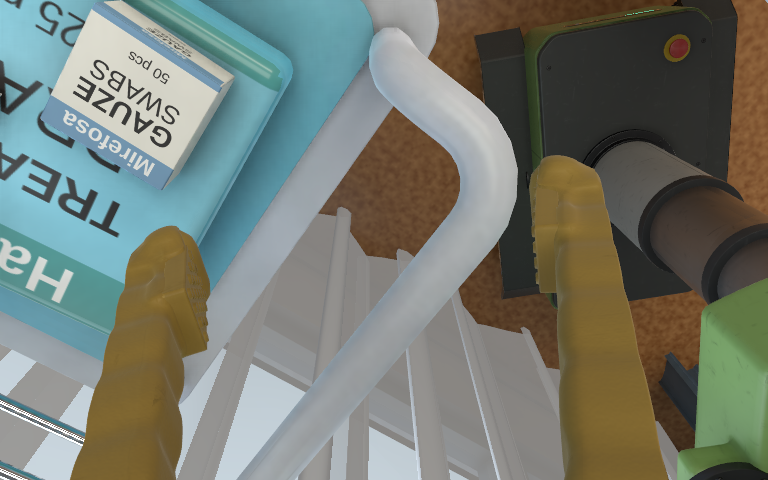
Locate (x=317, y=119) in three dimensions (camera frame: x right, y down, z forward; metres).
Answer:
(-0.048, -0.088, 0.422)

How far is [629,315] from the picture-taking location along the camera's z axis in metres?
0.097

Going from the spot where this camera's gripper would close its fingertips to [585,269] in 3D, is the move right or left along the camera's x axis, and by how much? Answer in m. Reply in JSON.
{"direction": "right", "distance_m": 0.045}

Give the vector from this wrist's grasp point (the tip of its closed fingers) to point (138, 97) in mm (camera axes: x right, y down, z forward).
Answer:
(-130, -75, 147)

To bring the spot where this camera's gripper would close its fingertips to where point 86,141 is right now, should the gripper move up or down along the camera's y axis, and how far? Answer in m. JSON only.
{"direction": "up", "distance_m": 0.053}

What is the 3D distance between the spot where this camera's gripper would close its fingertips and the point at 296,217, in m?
0.290

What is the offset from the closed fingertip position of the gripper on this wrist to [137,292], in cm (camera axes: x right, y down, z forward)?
(-5.5, 1.6, -3.1)

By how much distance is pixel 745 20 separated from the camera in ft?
4.160

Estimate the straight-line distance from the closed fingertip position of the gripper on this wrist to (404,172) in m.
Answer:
1.229

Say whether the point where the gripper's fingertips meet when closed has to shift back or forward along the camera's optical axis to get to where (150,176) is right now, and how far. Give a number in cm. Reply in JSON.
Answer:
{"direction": "forward", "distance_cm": 16.5}

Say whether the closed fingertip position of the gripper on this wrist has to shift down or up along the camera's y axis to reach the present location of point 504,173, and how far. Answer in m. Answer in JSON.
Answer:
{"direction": "up", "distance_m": 0.029}

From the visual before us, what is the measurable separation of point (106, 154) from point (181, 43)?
0.253ft

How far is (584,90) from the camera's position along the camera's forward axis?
1.087 meters

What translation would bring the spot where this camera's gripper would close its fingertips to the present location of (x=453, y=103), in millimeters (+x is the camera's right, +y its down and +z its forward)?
(39, -63, 108)

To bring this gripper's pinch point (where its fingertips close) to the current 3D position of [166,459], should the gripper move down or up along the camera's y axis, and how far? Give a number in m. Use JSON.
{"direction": "down", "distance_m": 0.039}

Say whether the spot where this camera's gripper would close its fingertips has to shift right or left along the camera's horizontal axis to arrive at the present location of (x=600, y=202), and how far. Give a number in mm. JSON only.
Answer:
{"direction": "right", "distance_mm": 59}

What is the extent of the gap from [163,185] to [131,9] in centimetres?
10.0

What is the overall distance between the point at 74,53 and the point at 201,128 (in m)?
0.074

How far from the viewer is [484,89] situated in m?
1.170

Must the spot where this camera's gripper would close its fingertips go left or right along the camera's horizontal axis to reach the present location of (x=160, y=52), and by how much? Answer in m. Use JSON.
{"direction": "left", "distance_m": 0.114}
